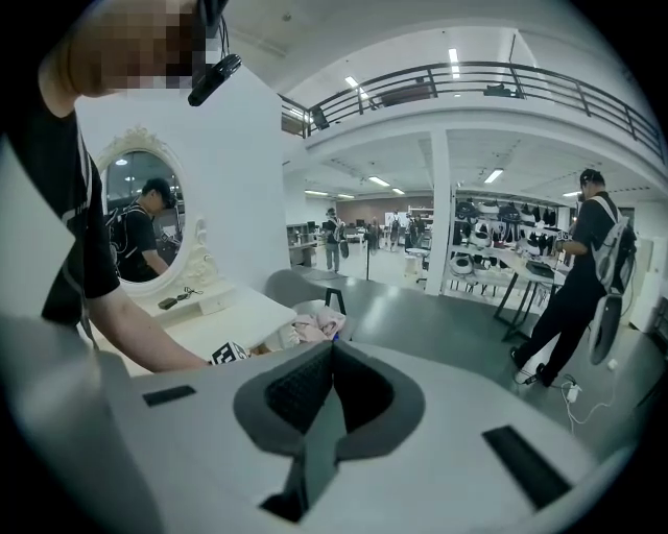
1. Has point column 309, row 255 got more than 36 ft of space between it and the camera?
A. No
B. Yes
A. No
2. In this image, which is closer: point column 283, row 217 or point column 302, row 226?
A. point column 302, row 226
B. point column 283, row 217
B. point column 283, row 217
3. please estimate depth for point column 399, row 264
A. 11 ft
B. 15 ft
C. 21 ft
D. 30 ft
B. 15 ft
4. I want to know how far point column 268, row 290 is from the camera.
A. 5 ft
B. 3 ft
B. 3 ft
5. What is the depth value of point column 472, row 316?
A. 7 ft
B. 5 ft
B. 5 ft
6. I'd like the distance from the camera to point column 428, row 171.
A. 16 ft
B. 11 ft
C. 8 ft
B. 11 ft
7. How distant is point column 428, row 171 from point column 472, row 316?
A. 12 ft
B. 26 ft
A. 12 ft
